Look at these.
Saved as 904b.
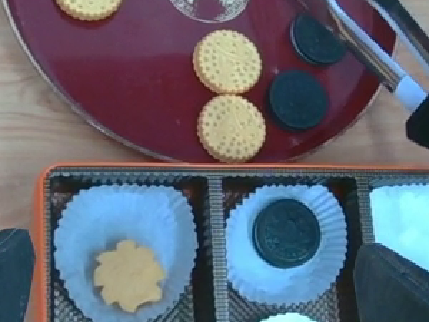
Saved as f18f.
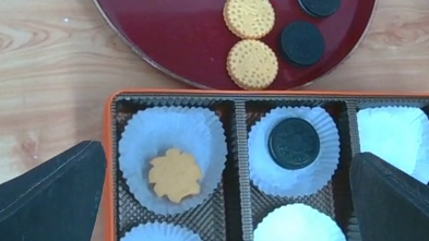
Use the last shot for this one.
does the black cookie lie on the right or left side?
right
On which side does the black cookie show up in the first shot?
right
